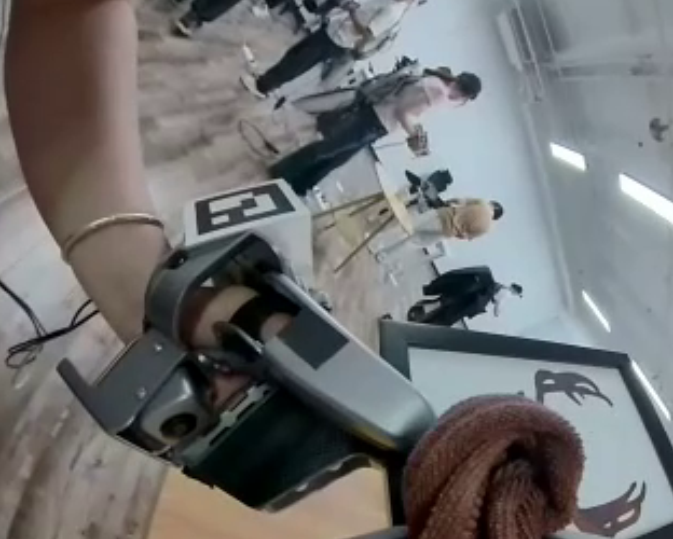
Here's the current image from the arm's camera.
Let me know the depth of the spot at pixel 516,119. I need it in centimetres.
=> 651.4 centimetres.
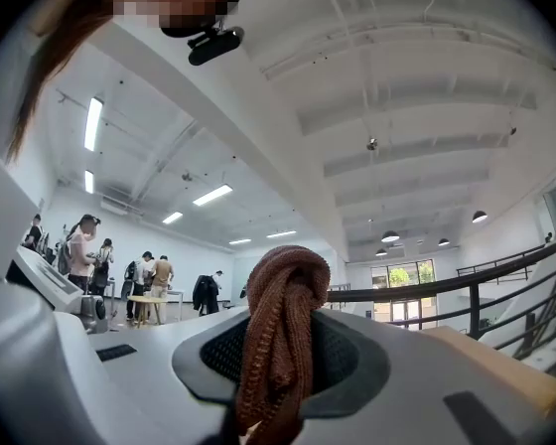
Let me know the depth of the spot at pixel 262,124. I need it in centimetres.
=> 149.7 centimetres.
